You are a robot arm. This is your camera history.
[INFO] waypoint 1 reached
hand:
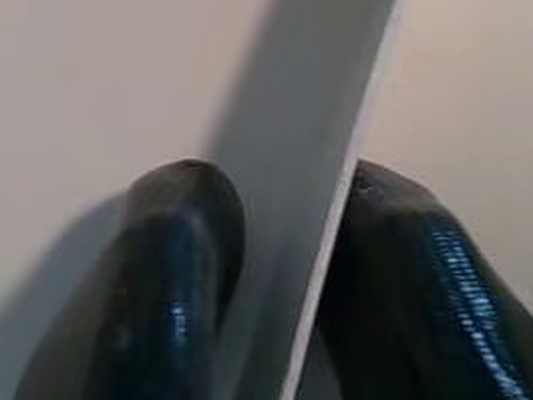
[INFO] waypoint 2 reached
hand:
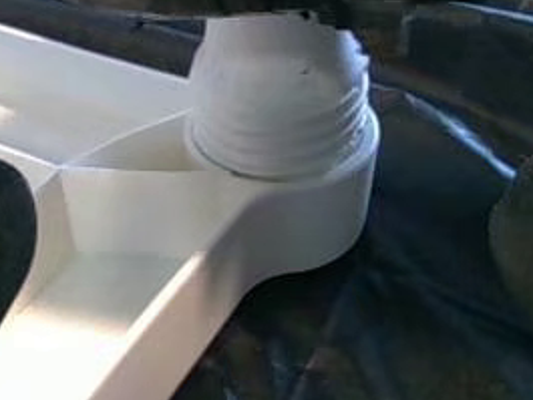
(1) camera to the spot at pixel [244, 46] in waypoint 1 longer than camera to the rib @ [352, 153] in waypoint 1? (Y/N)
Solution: Y
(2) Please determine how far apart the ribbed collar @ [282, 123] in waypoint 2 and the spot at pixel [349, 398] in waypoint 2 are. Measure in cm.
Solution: Close to 6.7 cm.
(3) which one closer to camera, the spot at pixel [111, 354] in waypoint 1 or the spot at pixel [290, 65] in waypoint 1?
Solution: I'd say the spot at pixel [111, 354] in waypoint 1.
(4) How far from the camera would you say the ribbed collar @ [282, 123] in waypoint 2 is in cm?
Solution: Estimated at 20.5 cm.
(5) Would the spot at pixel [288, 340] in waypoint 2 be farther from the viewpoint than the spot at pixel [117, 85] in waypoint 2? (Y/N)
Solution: N
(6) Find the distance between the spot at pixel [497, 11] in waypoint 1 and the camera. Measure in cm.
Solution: Depth: 12.1 cm.
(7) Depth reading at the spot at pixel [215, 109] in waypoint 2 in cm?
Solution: 20.9 cm.
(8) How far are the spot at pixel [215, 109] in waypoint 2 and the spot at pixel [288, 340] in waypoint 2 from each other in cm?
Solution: Looks like 6.1 cm.
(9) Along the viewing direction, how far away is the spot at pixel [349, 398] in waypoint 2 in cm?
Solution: The depth is 19.7 cm.
